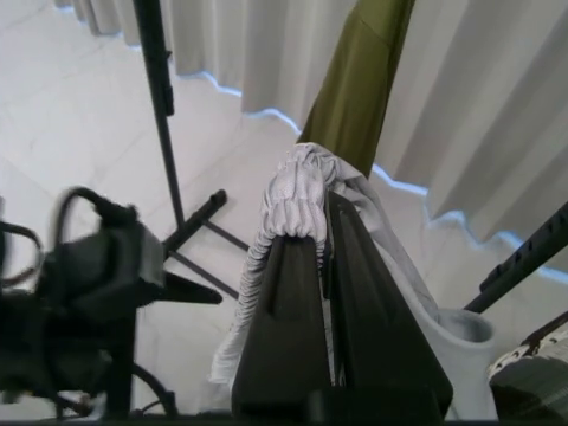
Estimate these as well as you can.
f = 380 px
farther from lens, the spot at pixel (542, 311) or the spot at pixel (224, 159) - The spot at pixel (224, 159).
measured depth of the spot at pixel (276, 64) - 5 ft.
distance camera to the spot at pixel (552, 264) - 4 ft.
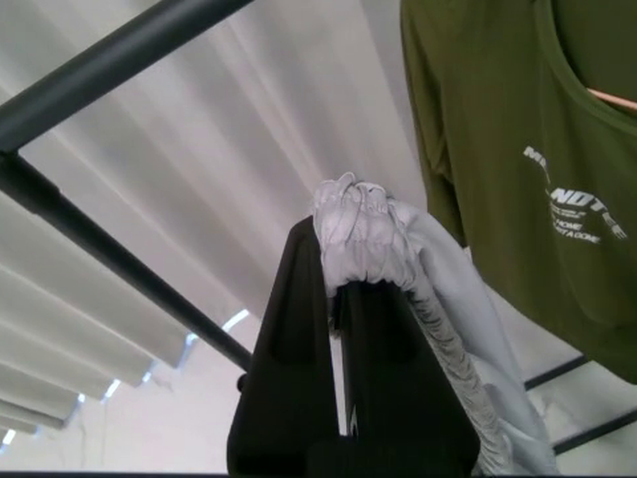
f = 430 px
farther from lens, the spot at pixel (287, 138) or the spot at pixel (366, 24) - The spot at pixel (287, 138).
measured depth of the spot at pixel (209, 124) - 3 ft.
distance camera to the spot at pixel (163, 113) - 3 ft.
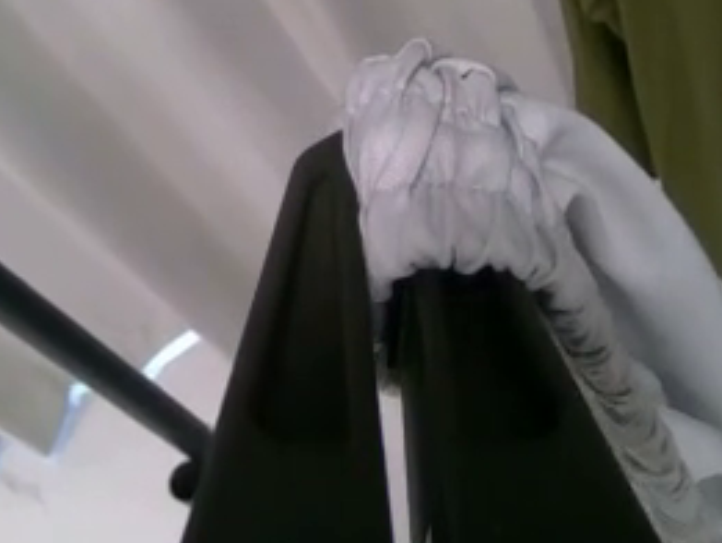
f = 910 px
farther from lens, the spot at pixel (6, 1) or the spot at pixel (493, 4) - The spot at pixel (493, 4).
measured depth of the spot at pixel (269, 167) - 4 ft.
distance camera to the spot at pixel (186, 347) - 5 ft.
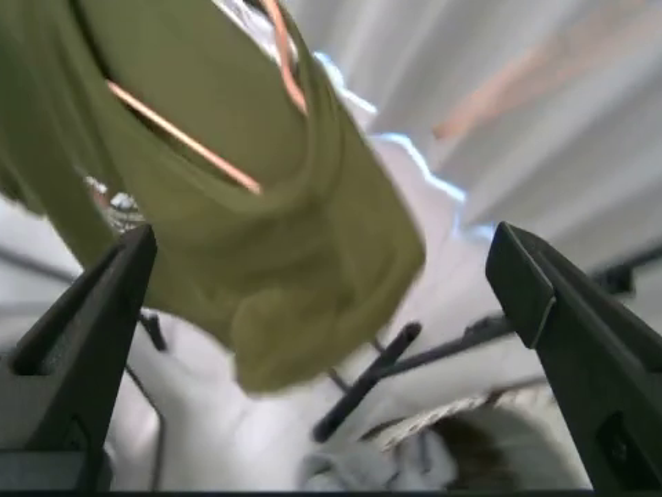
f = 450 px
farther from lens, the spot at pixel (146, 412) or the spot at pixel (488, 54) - The spot at pixel (488, 54).
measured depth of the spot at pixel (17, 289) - 3 ft.
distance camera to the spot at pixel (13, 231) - 3 ft.
